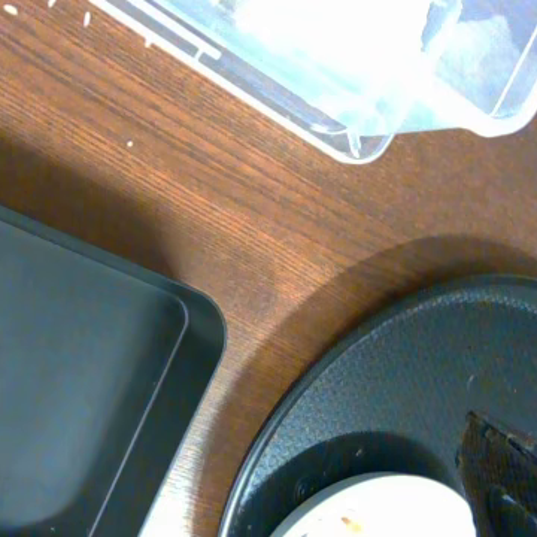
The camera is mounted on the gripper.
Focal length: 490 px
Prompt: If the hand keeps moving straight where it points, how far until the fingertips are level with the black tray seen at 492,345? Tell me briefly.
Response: 20.7 centimeters along the approach axis.

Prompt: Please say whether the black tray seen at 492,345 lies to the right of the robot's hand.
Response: Yep.

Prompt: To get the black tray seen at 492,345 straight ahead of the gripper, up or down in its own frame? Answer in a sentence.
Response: It's down.

